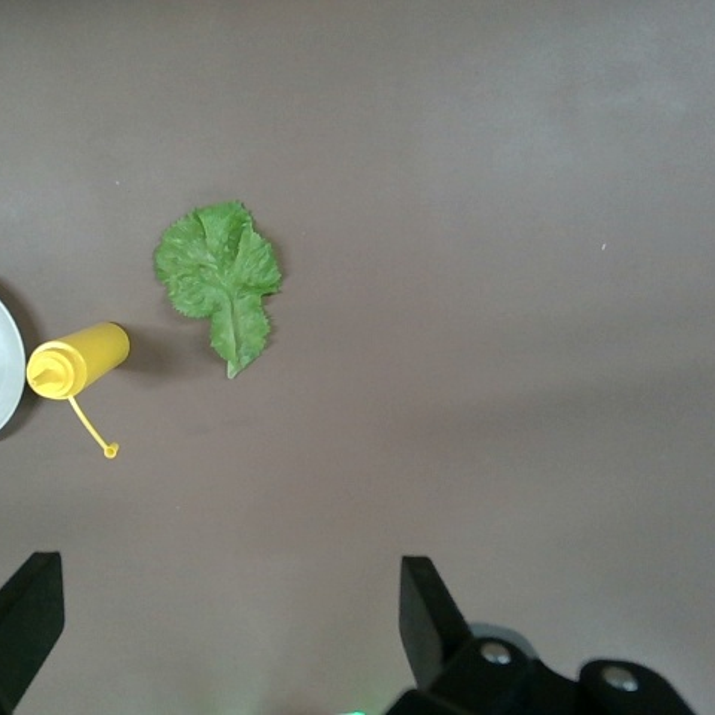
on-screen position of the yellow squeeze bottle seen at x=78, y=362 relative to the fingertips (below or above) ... above
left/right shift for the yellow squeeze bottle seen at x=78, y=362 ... left 14.7 cm
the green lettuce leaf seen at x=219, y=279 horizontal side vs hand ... left
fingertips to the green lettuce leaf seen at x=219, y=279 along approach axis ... 42.2 cm
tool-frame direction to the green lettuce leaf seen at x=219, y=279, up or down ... up
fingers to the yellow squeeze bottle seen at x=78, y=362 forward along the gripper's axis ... 31.4 cm
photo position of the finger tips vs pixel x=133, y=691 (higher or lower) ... higher
